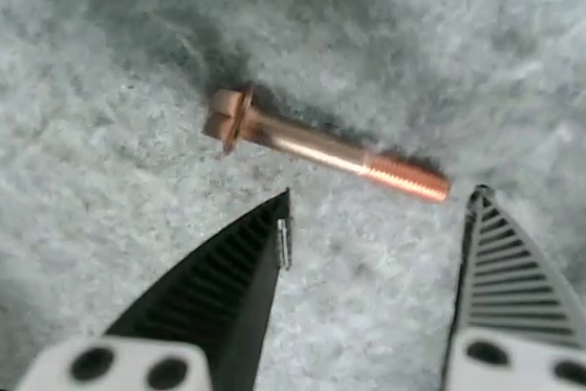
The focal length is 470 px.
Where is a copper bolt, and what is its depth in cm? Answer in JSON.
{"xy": [322, 148], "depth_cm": 13.6}
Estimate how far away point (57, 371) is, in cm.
7.0
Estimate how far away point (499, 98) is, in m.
0.14
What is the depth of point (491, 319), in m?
0.08
